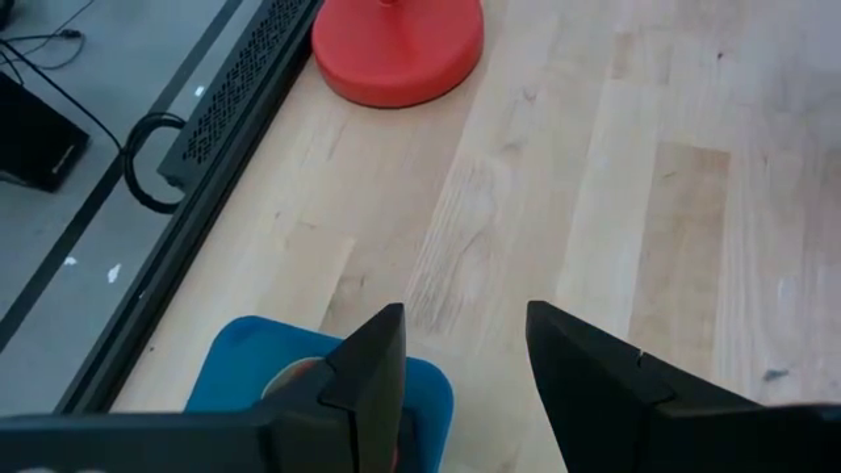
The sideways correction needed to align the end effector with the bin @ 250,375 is 10.5 cm left.
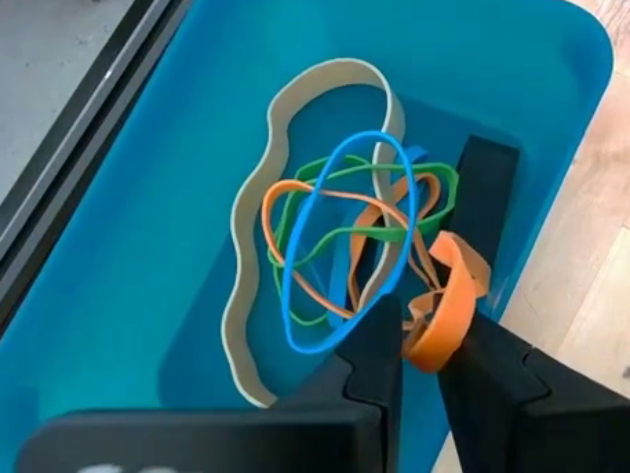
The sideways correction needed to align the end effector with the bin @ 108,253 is 10.5 cm left.
